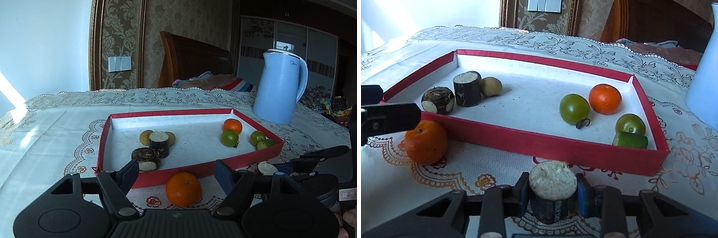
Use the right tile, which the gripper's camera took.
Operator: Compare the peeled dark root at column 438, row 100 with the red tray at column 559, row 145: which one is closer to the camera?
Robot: the red tray
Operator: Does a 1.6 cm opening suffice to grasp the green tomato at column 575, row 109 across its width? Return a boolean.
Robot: false
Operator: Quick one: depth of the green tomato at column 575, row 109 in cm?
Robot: 22.3 cm
